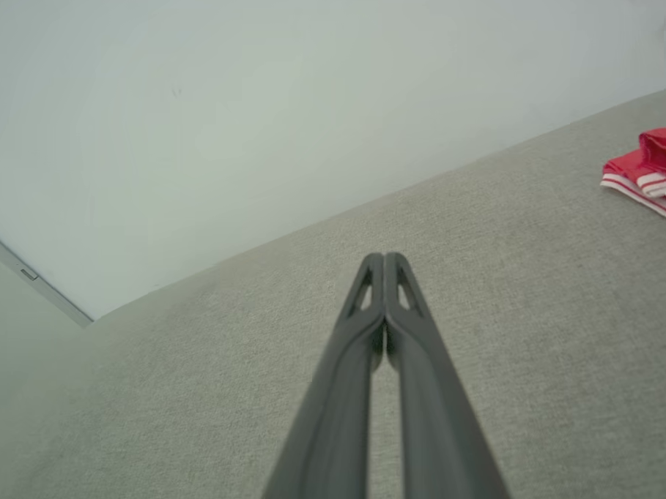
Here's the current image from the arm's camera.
Prompt: Note to self: check how much farther the spot at (574, 35) is from the camera than the spot at (163, 415).
a) 0.031 m b) 0.069 m c) 0.152 m
Response: c)

Prompt: Estimate the distance between the camera and the spot at (327, 6).
a) 0.535 m b) 0.319 m
Response: a)

Prompt: Tell me the distance from the viewpoint to the spot at (587, 186).
a) 0.275 m b) 0.146 m
Response: a)

Prompt: how far away is the spot at (617, 194) from the camera in this shot
a) 0.475 m b) 0.899 m c) 0.132 m d) 0.250 m
Response: d)

Prompt: From where this photo was taken, how far away is the spot at (625, 14)?
a) 0.230 m b) 0.884 m c) 0.451 m
Response: c)

Prompt: What's the camera's distance to the spot at (412, 140)?
a) 0.620 m b) 0.334 m
Response: a)

